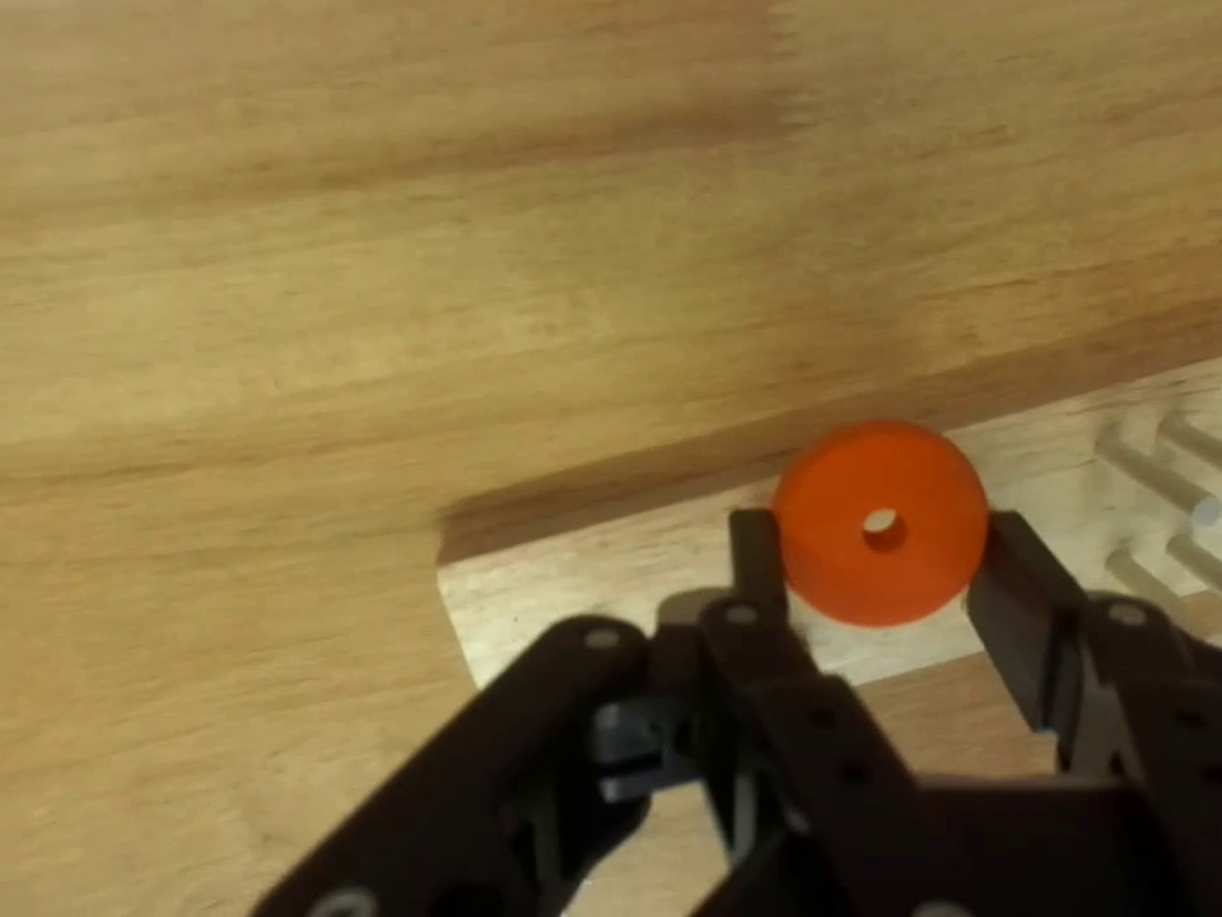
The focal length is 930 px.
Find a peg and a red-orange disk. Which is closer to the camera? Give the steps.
Peg: pixel (1160, 478), depth ≈ 18.2 cm
Red-orange disk: pixel (878, 589), depth ≈ 15.5 cm
Depths: 15.5 < 18.2
Closer: red-orange disk
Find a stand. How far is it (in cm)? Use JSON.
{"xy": [605, 568], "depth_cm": 19.4}
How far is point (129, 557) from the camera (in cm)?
19.0
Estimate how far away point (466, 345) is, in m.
0.184
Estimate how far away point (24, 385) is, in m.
0.176
